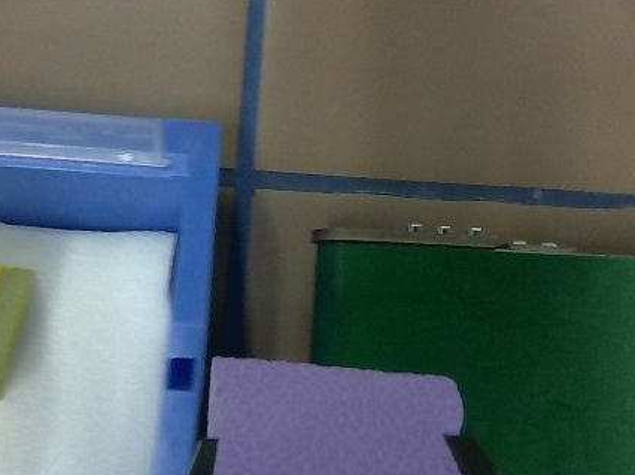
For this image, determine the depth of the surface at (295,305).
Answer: 36.3 centimeters
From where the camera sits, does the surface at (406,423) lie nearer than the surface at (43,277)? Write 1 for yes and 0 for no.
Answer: 1
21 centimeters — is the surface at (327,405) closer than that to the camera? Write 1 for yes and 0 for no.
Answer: 1
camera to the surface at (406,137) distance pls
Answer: 38.5 centimeters
